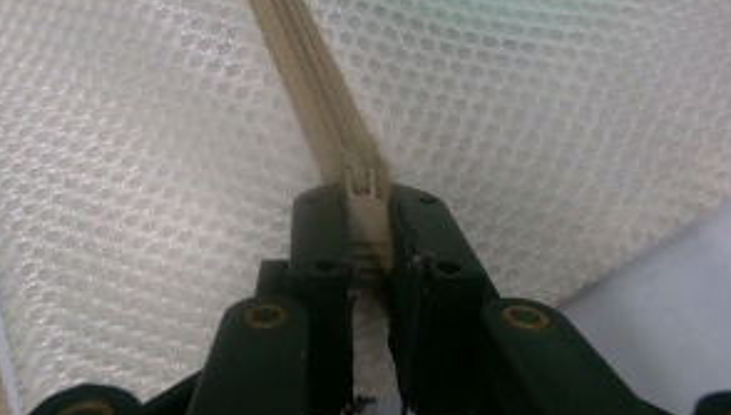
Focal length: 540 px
(1) At what distance from the camera does the point at column 344, row 376 appear?
[a] 8 centimetres
[b] 14 centimetres
Solution: [a] 8 centimetres
(2) At what distance from the camera does the point at column 289, row 1 appear?
[a] 17 centimetres
[b] 12 centimetres
[c] 8 centimetres
Solution: [b] 12 centimetres
(3) At what distance from the camera does the point at column 627, row 31 appear?
[a] 14 centimetres
[b] 28 centimetres
Solution: [a] 14 centimetres
(4) At what distance from the camera does the point at column 530, row 90 appear?
[a] 13 centimetres
[b] 21 centimetres
Solution: [a] 13 centimetres
(5) At what distance from the camera does the point at column 570, row 304 appear?
[a] 5 centimetres
[b] 7 centimetres
[c] 10 centimetres
Solution: [c] 10 centimetres
